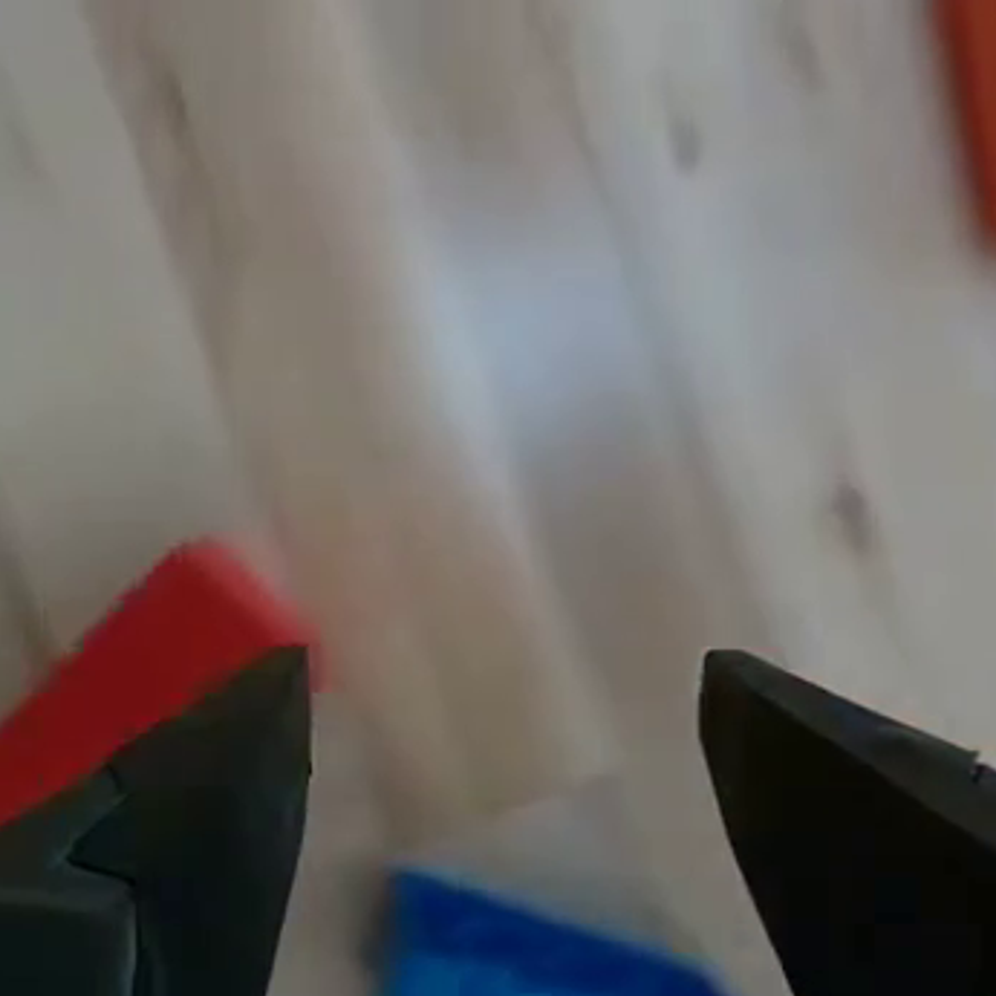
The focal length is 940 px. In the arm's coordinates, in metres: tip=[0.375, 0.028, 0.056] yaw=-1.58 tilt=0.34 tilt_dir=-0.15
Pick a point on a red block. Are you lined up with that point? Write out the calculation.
Red block: pixel (197, 619)
Where the gripper would land: (475, 623)
Offset right in the image ≈ -0.044 m
Offset up in the image ≈ 0.004 m
Image right, in the arm's axes = (cos(yaw), sin(yaw)) = (cos(-1.58), sin(-1.58)) = (-0.009, -1.000)
Image up, in the arm's axes = (-sin(yaw), cos(yaw)) = (1.000, -0.009)
Move = offset right × image right + offset up × image up = -0.044 × (-0.009, -1.000) + 0.004 × (1.000, -0.009) = (0.004, 0.044) m
Goal = tip + move = (0.375, 0.028) + (0.004, 0.044) = (0.379, 0.072) m
Distance to move = √(0.004² + 0.044²) = 0.044 m
Lined up (within 0.02 m)? 0.044 ≥ 0.02, so no
